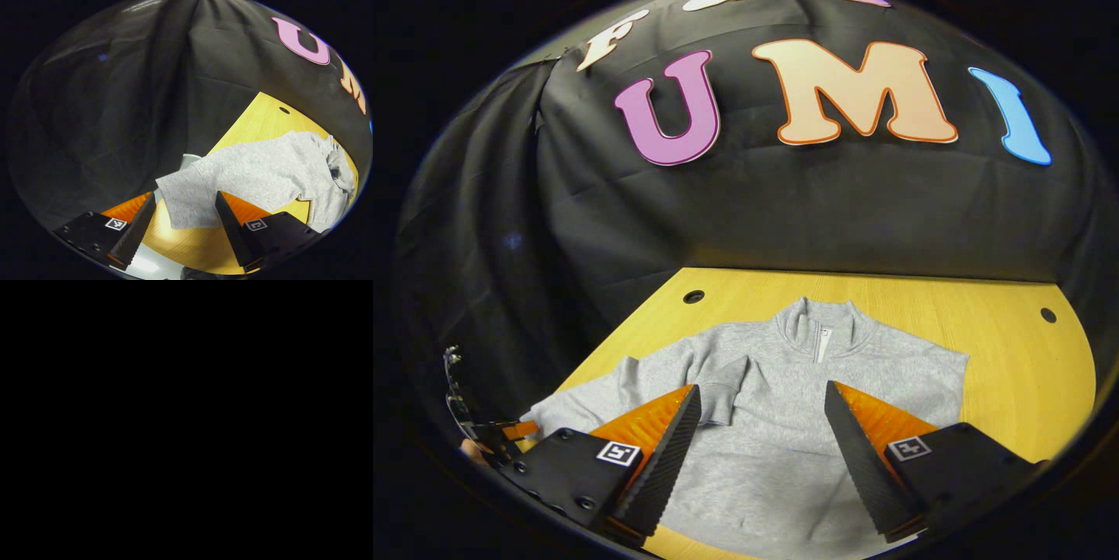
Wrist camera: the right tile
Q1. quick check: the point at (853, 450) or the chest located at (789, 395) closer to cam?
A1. The point at (853, 450), by the look of it.

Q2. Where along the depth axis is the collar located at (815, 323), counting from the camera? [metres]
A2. About 0.440 metres.

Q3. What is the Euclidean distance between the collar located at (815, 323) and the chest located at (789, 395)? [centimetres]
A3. About 17.1 centimetres.

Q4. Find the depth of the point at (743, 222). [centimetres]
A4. Looks like 58.0 centimetres.

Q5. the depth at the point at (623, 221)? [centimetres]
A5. Roughly 65.8 centimetres from the viewpoint.

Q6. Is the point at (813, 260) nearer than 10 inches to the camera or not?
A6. No.

